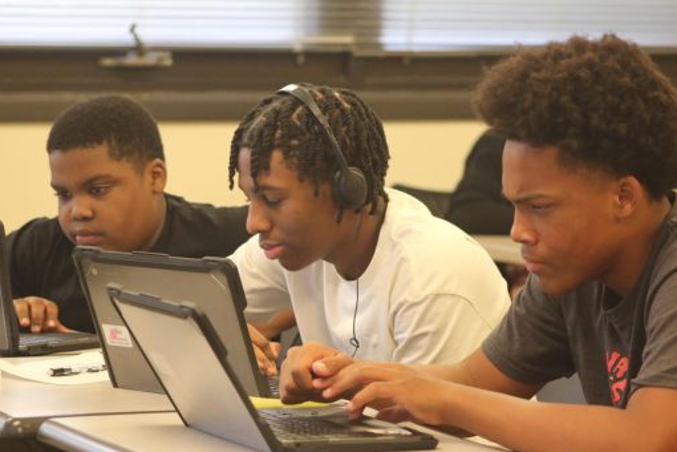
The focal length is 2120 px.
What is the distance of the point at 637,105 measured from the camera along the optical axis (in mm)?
2641

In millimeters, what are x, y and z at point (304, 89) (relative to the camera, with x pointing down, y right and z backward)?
(-225, -56, -3520)

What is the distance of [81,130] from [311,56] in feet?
8.70

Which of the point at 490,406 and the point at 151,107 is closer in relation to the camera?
the point at 490,406

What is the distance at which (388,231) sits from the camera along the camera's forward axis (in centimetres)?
357

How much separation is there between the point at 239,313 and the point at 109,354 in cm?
48

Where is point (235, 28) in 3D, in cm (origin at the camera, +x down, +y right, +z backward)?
(-62, -32, -671)

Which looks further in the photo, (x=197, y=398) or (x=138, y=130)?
(x=138, y=130)

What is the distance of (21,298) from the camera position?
4.49 m

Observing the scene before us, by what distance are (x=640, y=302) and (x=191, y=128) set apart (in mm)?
3930

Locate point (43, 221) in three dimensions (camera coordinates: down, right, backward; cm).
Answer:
(-1, -66, -473)

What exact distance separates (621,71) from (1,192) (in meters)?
3.75

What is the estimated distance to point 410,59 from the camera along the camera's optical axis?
23.4 ft

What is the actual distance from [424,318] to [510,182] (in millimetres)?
675

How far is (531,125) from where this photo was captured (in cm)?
268

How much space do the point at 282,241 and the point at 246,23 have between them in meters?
3.33

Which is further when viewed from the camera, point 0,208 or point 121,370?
point 0,208

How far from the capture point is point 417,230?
139 inches

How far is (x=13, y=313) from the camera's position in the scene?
372 cm

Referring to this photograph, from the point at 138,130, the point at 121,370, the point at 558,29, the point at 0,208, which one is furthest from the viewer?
the point at 558,29

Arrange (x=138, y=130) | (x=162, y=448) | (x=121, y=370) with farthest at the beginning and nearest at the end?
(x=138, y=130) > (x=121, y=370) > (x=162, y=448)

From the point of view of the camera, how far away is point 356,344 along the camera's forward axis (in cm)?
358

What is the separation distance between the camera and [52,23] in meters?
6.37
